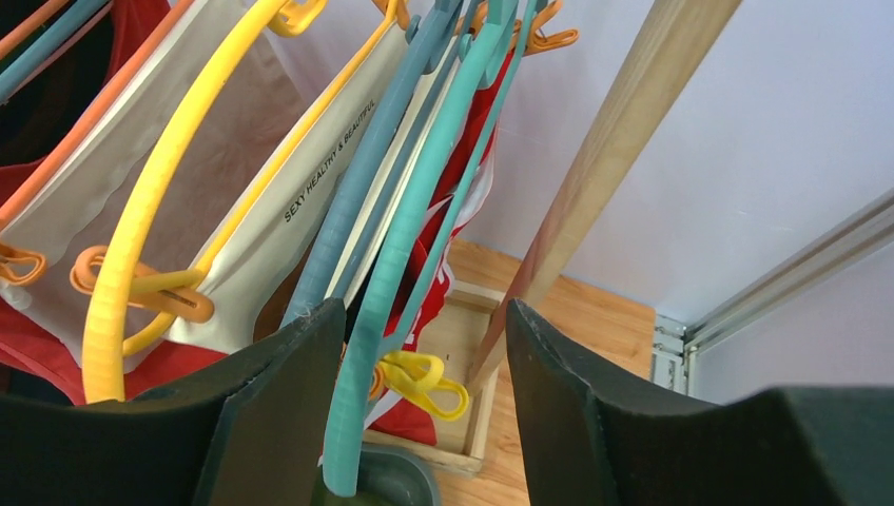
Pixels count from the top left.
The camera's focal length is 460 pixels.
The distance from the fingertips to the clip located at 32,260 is 0.201m.
